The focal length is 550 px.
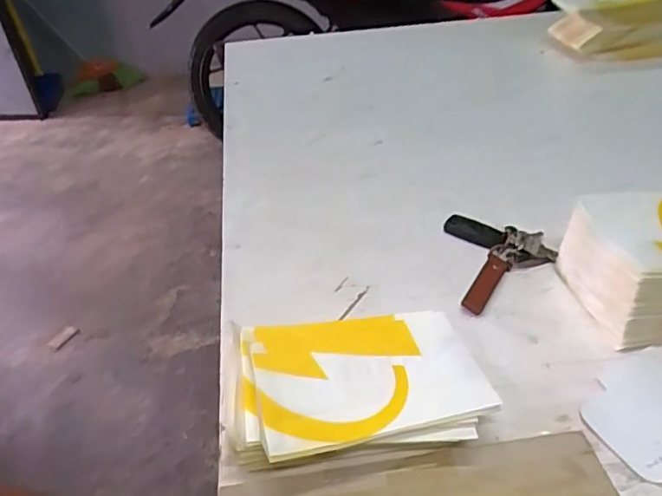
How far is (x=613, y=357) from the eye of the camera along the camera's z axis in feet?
1.591

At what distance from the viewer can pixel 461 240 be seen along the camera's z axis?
615 mm

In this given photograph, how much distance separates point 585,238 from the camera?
0.520m

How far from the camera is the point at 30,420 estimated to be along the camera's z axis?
1391 millimetres

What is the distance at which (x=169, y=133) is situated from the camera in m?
2.737

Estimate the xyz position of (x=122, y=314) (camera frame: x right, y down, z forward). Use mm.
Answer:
(-617, 196, 1640)

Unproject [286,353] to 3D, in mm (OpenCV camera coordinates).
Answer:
(-37, 88, 465)

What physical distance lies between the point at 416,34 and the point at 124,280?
1.285 meters

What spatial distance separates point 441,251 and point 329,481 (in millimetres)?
284

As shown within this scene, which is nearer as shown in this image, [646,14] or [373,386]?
[373,386]

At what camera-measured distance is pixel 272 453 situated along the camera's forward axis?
38.8 cm

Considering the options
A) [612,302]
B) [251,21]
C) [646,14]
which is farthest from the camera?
[251,21]

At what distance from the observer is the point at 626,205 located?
1.696ft

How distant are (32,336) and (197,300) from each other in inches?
19.30

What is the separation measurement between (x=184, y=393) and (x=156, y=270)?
23.61 inches

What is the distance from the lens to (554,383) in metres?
0.473

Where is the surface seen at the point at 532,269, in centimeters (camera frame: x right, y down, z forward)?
(21.2, 2.2, 58.1)

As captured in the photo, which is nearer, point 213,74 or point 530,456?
point 530,456

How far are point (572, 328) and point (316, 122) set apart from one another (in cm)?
82.5

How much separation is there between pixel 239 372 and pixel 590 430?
0.284 metres

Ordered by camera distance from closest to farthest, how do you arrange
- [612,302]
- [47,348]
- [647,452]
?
[647,452] < [612,302] < [47,348]

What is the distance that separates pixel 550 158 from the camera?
2.426 ft

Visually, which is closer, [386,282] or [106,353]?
[386,282]
